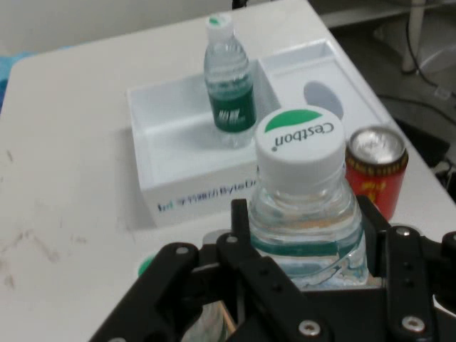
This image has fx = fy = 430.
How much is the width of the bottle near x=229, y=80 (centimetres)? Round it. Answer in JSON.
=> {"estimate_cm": 6}
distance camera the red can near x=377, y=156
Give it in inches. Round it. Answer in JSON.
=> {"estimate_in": 17}
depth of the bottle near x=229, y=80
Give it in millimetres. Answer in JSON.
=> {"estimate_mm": 523}
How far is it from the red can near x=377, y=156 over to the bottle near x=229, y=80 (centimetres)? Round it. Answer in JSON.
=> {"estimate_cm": 20}
